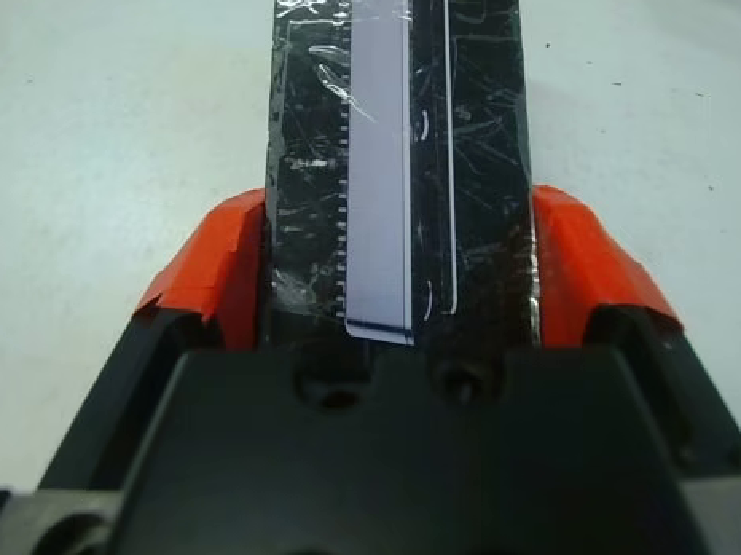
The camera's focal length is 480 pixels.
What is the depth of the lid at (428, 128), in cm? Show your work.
Actual span ~ 6.0 cm
Edges: (270, 122), (525, 132)
Span in the image = sqrt((525 - 270)**2 + (132 - 122)**2) = 255 px
Distance from the camera = focal length * actual span / span in the image = 480 * 6.0 / 255 = 11.3 cm
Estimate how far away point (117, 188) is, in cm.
12.9
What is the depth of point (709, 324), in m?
0.138
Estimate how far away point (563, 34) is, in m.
0.197
